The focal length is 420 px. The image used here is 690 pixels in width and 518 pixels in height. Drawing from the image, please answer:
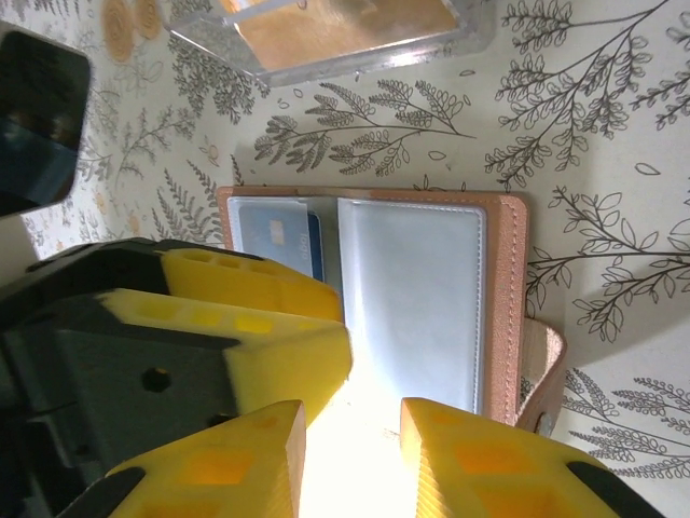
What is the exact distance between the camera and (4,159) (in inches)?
3.86

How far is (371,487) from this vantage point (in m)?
0.21

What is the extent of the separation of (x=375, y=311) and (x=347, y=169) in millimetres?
58

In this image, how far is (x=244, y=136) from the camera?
0.21 m

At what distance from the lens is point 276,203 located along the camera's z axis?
0.618ft

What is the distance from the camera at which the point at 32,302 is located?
10.5 centimetres

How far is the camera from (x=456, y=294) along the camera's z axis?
14.4 cm

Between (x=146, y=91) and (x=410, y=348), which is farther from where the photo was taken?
(x=146, y=91)

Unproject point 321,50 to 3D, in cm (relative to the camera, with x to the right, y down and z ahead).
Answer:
(-1.0, -7.7, 15.5)

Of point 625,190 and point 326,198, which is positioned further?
point 326,198

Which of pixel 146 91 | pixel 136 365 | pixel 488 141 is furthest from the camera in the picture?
pixel 146 91

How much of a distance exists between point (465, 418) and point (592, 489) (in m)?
0.03

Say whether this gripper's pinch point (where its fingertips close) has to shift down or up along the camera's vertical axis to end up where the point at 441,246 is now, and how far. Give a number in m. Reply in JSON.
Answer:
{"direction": "up", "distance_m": 0.040}

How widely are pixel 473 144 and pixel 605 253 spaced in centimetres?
5.1

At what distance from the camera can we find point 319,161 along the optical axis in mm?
180

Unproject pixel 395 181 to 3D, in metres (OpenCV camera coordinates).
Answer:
(0.018, -0.029, 0.159)

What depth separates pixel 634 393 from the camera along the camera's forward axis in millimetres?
124

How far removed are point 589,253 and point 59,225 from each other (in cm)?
47.6

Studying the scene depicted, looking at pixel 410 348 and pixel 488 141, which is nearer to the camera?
pixel 488 141

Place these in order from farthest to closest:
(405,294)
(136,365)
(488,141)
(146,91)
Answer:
(146,91) → (405,294) → (488,141) → (136,365)

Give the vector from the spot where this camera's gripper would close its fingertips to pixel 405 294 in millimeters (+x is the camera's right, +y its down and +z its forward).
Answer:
(20, -22, 63)

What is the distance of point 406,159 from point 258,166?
85 millimetres

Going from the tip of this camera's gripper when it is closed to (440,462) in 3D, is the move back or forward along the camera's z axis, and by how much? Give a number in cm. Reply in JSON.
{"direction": "back", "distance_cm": 2.9}

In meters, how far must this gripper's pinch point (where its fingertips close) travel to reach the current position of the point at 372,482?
0.14

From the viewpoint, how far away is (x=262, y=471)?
0.205 feet

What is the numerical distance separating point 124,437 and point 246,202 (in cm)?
12.8

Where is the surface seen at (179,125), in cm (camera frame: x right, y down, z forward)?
(-9.7, -7.7, 24.2)
